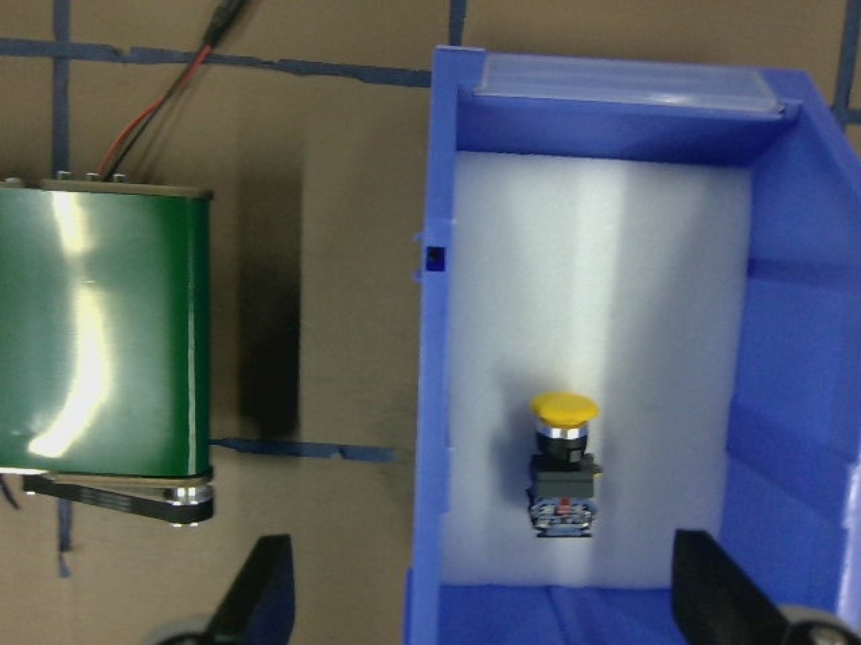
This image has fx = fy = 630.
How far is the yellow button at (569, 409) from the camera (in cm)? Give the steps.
Actual span ≈ 3.9 cm
Endpoints: (532, 409), (599, 409)
Span in pixels = 599 - 532 = 67 px
Depth = focal length * actual span / span in pixels = 630 * 3.9 / 67 = 36.7 cm
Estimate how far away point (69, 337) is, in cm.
33.0
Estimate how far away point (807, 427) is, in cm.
31.3
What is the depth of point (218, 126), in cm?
38.4
